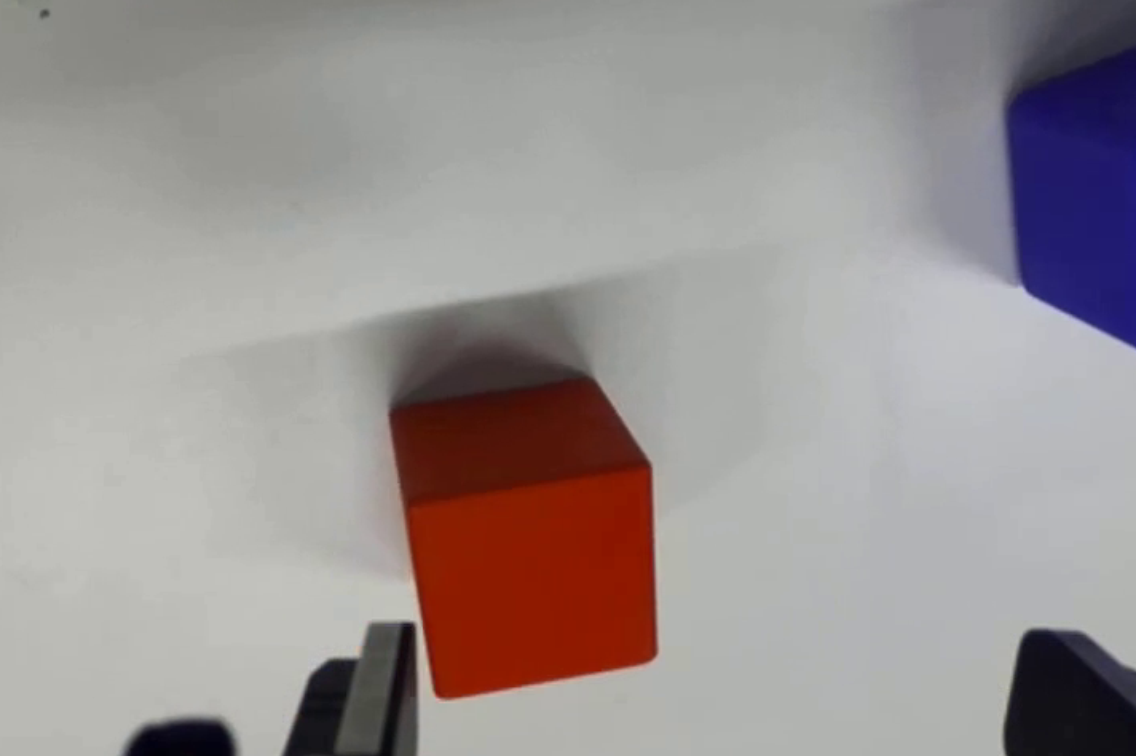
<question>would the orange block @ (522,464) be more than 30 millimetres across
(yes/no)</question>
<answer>Yes</answer>
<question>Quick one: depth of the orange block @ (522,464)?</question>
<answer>0.22 metres</answer>
